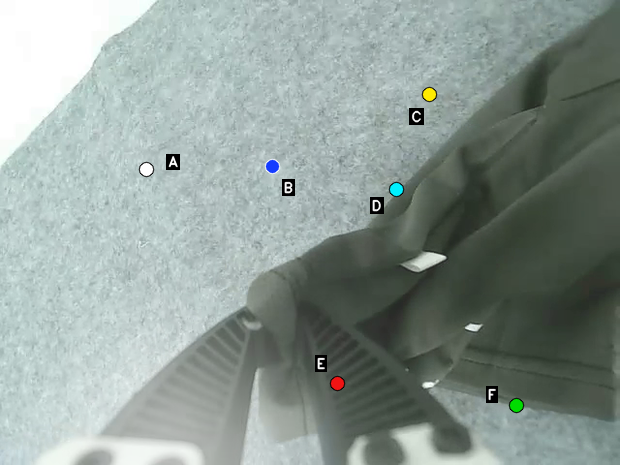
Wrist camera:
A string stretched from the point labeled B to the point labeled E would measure one hundred ninety-five millimetres.
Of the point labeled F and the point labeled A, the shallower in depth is the point labeled F.
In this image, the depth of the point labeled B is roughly two hundred seventy-three millimetres.
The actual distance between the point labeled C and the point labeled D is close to fifty-four millimetres.
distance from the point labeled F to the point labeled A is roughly two hundred seventy-five millimetres
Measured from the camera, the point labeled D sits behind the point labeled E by one hundred thirty-eight millimetres.
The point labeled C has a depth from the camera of two hundred thirty-four millimetres.
